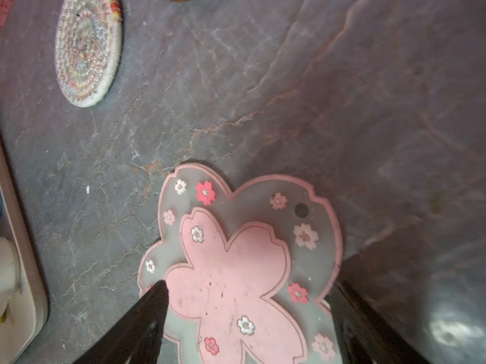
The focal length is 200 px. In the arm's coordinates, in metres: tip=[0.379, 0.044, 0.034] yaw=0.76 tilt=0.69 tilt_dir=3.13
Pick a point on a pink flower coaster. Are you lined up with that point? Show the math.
Pink flower coaster: at (242, 252)
Going straight down, the gripper lands at: (262, 275)
Offset right in the image: about -0.012 m
Offset up in the image: about 0.010 m
Image right, in the arm's axes = (cos(yaw), sin(yaw)) = (cos(0.76), sin(0.76)) = (0.725, 0.689)
Image up, in the arm's axes = (-sin(yaw), cos(yaw)) = (-0.689, 0.725)
Move = offset right * image right + offset up * image up = -0.012 * (0.725, 0.689) + 0.010 * (-0.689, 0.725) = (-0.016, -0.001) m
Goal = tip + move = (0.379, 0.044) + (-0.016, -0.001) = (0.363, 0.043) m
Length of the move = sqrt((-0.016)^2 + (-0.001)^2) = 0.016 m
Lined up (within 0.02 m)? 0.016 < 0.02, so yes
